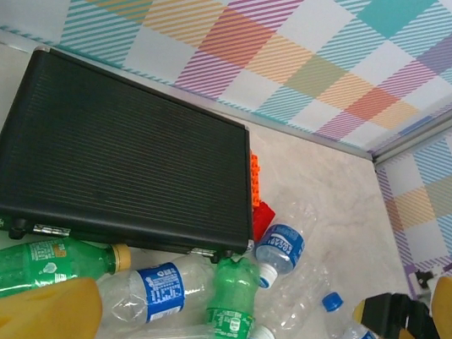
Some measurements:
The gap between the jaw tips and the black case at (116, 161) is about 32.8 centimeters.
